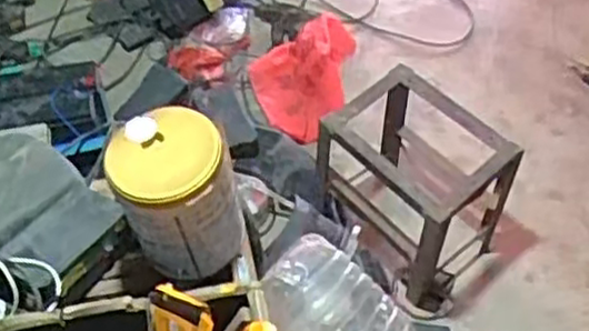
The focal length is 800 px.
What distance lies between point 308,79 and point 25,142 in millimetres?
717

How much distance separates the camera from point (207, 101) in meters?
1.607

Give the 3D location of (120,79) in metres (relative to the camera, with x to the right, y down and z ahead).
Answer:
(-0.391, -0.194, 1.815)

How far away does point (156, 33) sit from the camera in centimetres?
178.5

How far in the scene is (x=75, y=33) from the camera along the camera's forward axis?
1.786 m

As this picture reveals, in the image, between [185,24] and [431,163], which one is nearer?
[431,163]

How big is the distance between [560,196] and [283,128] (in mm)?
556

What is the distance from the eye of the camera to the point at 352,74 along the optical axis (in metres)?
1.593

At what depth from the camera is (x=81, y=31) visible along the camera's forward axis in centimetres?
178.0

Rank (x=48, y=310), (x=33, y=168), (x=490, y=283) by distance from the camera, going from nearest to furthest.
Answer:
(x=48, y=310) < (x=33, y=168) < (x=490, y=283)

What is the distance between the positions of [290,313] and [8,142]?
476 millimetres

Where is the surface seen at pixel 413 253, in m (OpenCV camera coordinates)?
(0.204, 0.151, 1.373)

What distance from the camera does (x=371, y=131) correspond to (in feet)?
5.097

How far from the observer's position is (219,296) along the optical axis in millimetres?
831

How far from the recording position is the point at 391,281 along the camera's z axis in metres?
1.410

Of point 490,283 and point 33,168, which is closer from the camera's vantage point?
point 33,168

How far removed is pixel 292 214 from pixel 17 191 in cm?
59.6

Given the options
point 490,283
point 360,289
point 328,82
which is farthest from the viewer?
point 328,82

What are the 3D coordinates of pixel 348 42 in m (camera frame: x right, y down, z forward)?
(0.114, -0.260, 1.692)

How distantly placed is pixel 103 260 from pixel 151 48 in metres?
0.939

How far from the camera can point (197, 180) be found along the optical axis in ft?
2.748

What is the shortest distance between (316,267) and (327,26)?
0.644 meters

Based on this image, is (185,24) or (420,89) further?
(185,24)
